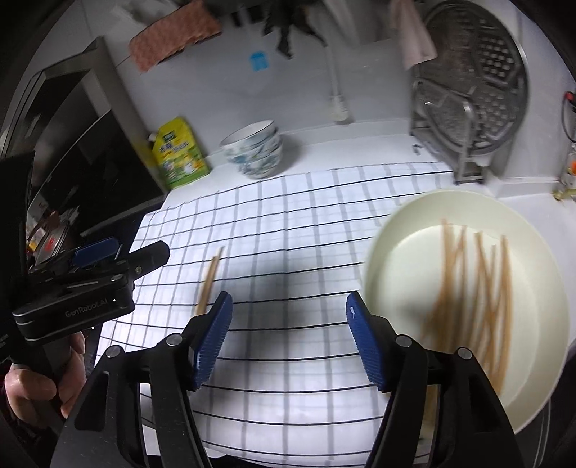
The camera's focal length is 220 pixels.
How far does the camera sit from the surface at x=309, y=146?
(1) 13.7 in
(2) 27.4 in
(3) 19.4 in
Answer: 3
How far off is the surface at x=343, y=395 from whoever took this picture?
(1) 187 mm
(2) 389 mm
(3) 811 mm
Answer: 1
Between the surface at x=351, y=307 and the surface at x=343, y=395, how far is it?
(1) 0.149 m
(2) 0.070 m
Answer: 1
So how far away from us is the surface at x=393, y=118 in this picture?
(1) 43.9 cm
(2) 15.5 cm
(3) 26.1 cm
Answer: 1
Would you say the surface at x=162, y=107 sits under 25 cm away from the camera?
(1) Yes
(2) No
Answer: 2
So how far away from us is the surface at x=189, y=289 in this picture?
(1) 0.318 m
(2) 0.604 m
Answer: 1
